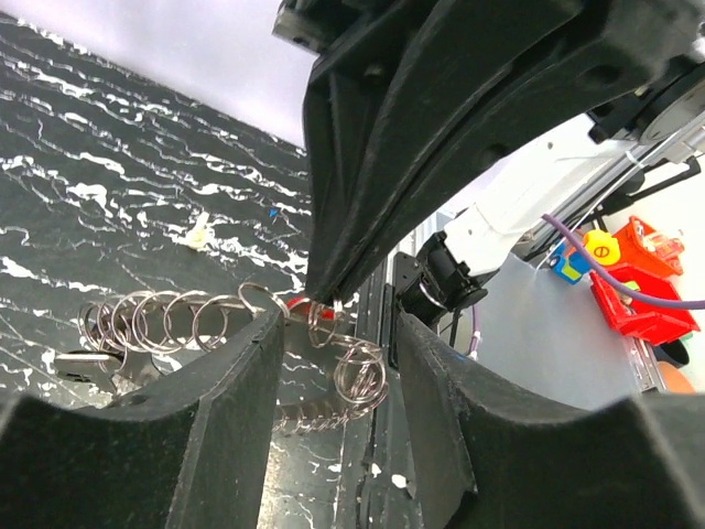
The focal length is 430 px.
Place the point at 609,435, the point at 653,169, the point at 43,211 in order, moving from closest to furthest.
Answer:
the point at 609,435 → the point at 43,211 → the point at 653,169

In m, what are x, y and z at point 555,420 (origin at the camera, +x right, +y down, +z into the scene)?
(0.020, 0.015, 0.041)

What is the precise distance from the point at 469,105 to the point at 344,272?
0.218 ft

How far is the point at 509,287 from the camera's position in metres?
0.749

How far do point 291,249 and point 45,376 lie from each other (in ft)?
1.002

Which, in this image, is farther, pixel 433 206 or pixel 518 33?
pixel 433 206

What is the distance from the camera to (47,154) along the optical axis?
49.8 centimetres

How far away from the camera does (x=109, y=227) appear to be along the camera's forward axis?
0.478 meters

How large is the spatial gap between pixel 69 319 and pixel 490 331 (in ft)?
1.798

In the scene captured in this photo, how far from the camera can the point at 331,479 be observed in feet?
1.379

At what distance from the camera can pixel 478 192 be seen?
0.791 metres

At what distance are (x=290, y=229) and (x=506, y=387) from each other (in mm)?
532

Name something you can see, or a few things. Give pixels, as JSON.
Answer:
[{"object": "red key", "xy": [297, 303]}]

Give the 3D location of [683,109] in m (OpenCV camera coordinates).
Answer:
(0.247, -0.115, 0.311)

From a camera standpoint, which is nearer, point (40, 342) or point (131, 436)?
point (131, 436)

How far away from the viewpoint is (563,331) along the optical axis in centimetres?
74.3

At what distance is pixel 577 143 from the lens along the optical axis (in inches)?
13.88

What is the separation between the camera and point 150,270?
46.9 cm
